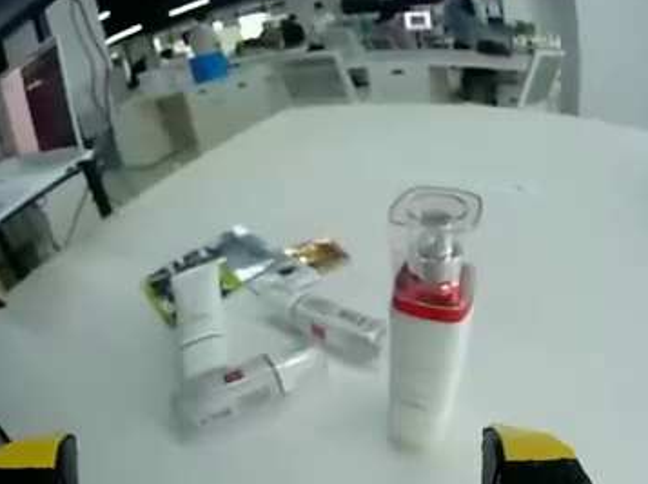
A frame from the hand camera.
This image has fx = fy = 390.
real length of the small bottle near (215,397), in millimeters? 123
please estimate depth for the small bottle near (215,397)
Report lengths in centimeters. 26.7
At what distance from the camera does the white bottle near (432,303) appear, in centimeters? 16.0
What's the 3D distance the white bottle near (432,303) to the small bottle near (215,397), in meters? 0.175
